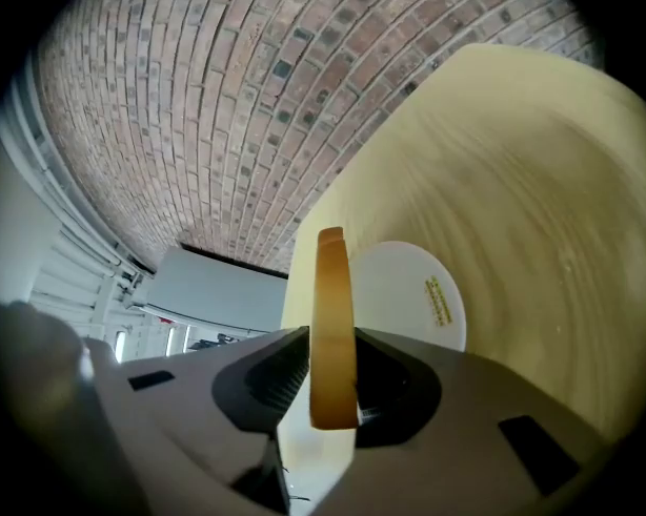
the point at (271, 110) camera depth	35.4 cm.
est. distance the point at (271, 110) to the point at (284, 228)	61.0 cm.
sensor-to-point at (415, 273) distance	11.6 cm.
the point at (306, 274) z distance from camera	34.2 cm.
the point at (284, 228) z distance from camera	90.1 cm.
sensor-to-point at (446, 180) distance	11.5 cm.
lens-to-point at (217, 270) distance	123.4 cm.
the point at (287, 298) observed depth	40.9 cm.
